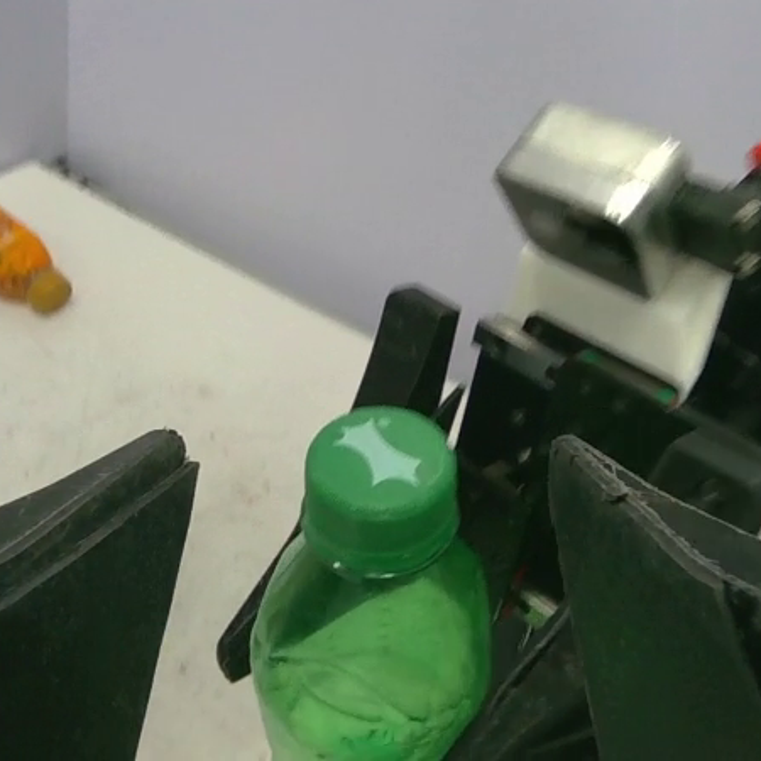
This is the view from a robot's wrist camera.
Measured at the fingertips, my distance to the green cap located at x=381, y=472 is 0.4 in.
